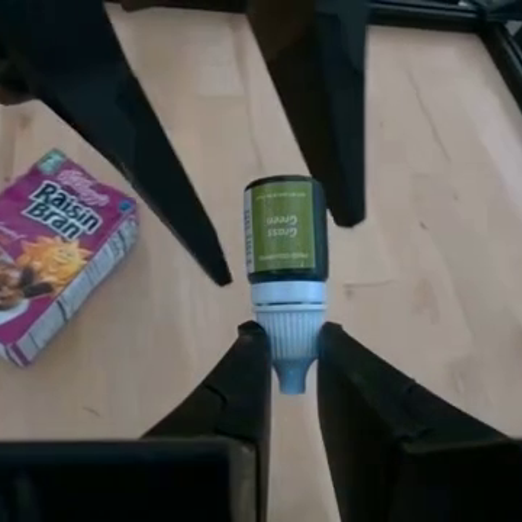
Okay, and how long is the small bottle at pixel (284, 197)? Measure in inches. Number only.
1.9
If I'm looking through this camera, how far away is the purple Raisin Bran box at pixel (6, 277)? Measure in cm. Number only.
25.8
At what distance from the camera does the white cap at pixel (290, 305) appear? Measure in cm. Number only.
10.0
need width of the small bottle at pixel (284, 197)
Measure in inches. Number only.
0.6
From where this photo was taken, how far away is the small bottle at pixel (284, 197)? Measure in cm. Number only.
10.3
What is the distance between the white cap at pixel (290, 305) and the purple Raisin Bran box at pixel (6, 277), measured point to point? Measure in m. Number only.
0.212
